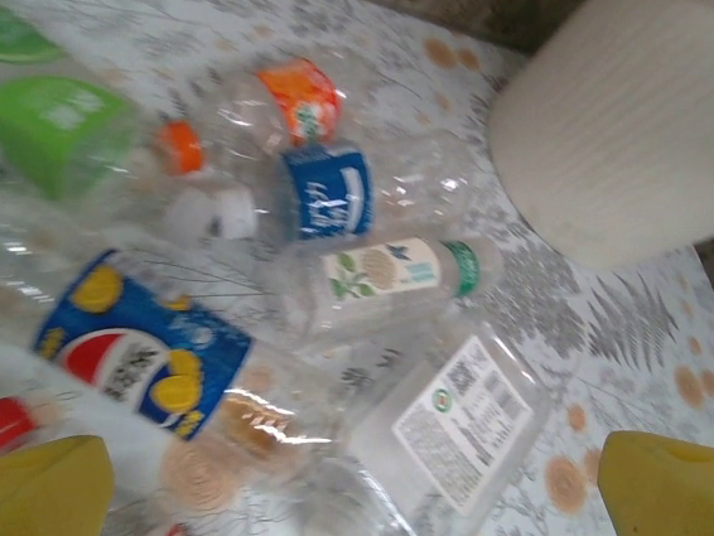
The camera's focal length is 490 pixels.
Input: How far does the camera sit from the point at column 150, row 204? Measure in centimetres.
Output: 27 cm
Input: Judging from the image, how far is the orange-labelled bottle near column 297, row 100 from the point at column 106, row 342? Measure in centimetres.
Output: 18 cm
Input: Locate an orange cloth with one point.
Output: I don't see any orange cloth in this image.
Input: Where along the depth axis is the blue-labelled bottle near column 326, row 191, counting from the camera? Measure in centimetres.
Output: 28 cm
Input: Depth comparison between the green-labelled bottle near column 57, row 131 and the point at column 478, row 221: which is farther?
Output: the point at column 478, row 221
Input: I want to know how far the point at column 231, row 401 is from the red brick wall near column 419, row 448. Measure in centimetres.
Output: There isn't a red brick wall in this view.
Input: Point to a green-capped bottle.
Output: column 385, row 276
